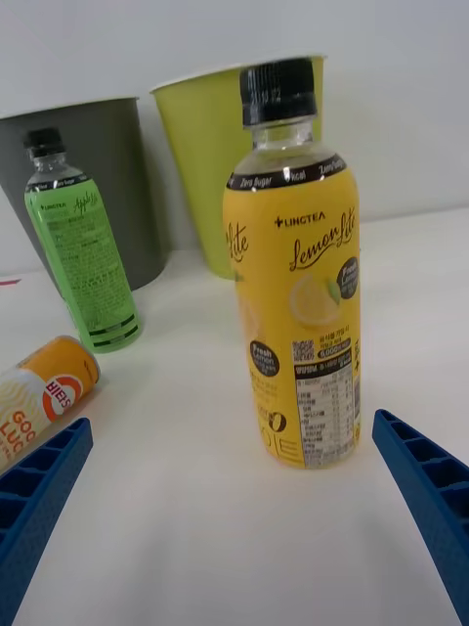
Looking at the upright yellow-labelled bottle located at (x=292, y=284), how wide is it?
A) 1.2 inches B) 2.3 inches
B) 2.3 inches
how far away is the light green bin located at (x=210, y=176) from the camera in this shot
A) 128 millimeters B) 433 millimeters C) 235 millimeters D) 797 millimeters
B) 433 millimeters
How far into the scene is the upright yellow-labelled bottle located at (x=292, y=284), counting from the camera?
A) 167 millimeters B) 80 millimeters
A) 167 millimeters
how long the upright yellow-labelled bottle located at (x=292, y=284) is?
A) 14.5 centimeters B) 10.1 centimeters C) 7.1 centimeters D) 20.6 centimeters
D) 20.6 centimeters
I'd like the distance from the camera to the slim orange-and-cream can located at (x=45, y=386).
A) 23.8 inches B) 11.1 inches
B) 11.1 inches
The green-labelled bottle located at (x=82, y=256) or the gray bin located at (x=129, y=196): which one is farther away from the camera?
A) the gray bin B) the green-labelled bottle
A) the gray bin
